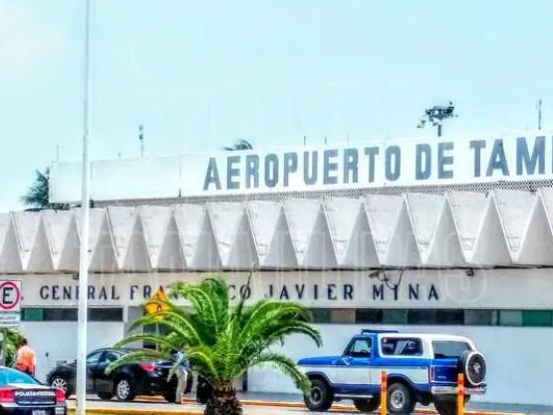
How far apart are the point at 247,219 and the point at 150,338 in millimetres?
13929

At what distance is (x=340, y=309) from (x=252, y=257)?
2.81m

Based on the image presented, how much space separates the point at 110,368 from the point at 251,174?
18558 millimetres

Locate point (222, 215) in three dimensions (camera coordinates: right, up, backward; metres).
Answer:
(-1.49, -0.23, -44.88)

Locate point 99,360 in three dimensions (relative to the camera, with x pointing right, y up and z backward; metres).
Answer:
(-4.52, -3.90, -41.40)

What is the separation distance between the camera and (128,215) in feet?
154

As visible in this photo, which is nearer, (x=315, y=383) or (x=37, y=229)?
(x=315, y=383)

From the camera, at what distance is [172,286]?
30.4 metres

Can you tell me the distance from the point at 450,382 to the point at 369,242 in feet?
26.6

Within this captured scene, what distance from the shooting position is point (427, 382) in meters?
34.3

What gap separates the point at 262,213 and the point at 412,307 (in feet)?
16.6

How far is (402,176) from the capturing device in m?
45.6

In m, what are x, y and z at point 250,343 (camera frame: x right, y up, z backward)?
(-0.47, -2.49, -29.67)

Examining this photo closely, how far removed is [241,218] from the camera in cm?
4427

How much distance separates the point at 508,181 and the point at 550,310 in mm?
5268

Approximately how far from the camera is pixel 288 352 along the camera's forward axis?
147 feet

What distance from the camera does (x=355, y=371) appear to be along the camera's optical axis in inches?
1409

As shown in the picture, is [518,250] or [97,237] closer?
[518,250]

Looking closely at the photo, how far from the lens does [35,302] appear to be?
5073 centimetres

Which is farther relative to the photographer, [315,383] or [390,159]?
[390,159]

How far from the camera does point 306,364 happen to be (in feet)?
121
